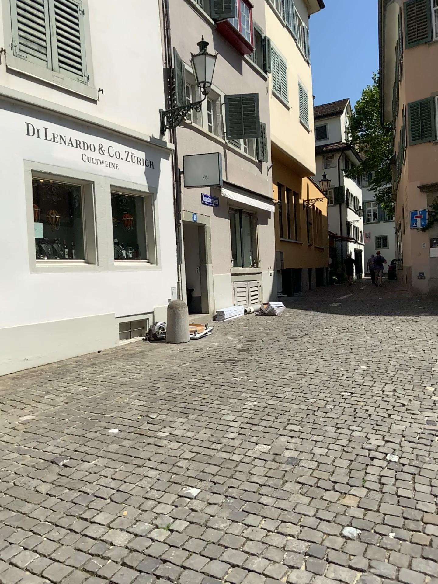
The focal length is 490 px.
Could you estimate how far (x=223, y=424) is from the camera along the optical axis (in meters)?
4.10

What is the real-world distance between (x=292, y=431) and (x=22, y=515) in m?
2.03

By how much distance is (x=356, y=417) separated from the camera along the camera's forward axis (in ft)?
13.6

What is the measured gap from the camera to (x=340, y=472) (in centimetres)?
312

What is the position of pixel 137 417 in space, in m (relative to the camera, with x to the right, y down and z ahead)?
(-0.75, 1.14, 4.37)

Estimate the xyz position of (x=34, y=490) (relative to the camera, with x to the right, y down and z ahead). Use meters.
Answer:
(-1.14, 1.23, 2.99)

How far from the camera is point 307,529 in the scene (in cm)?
250

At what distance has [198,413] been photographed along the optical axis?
14.6 ft

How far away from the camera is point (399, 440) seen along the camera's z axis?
3.63 m

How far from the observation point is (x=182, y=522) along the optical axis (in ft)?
8.47

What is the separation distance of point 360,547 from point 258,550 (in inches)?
19.6

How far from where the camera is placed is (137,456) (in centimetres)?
345

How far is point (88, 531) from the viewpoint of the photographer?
8.27 ft

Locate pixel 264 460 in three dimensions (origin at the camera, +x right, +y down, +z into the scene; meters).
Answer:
(0.31, 1.16, 3.32)
